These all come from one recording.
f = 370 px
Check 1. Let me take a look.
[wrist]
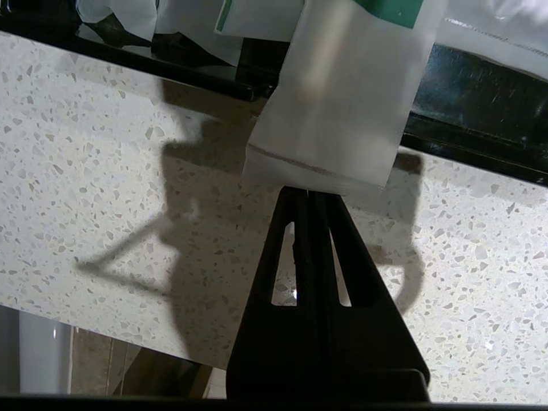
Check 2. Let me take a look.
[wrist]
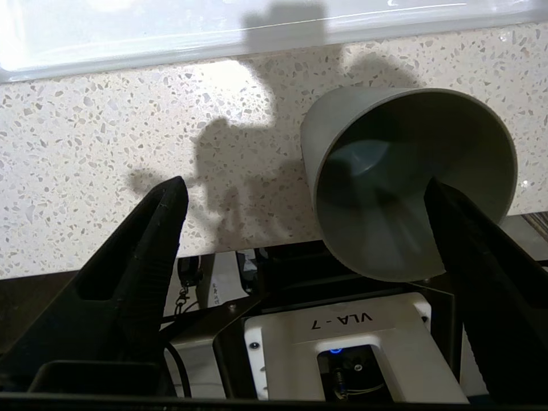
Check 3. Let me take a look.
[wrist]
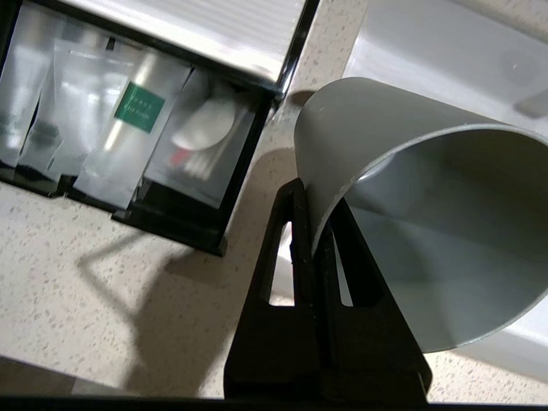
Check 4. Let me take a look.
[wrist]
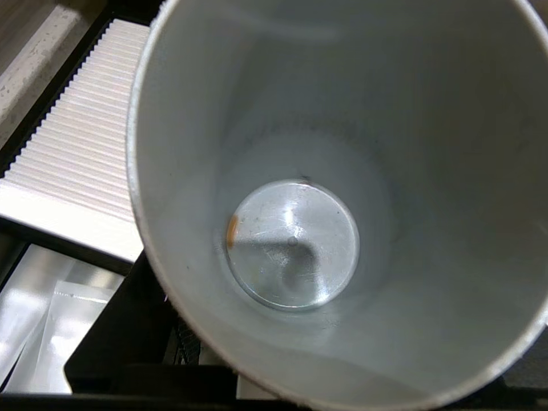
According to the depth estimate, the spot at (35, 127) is 9.3 inches from the camera.
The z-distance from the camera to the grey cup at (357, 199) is 5.8 inches.
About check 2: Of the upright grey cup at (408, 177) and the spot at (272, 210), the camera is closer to the upright grey cup at (408, 177).
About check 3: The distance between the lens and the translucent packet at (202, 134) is 11.6 inches.
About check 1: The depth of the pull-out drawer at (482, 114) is 5.5 inches.
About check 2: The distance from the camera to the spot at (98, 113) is 9.1 inches.
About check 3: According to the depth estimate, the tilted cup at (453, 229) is 6.4 inches from the camera.
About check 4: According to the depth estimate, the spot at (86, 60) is 10.6 inches from the camera.
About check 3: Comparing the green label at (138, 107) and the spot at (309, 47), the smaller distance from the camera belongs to the green label at (138, 107).
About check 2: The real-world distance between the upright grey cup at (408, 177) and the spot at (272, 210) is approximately 3.7 inches.
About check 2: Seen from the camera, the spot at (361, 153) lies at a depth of 9.6 inches.
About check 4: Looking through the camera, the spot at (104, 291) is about 8.4 inches away.
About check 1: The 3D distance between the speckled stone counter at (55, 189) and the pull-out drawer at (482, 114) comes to 7.7 inches.
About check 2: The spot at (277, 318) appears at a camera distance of 15.5 inches.
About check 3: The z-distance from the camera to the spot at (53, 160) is 11.0 inches.
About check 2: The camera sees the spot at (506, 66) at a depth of 9.0 inches.
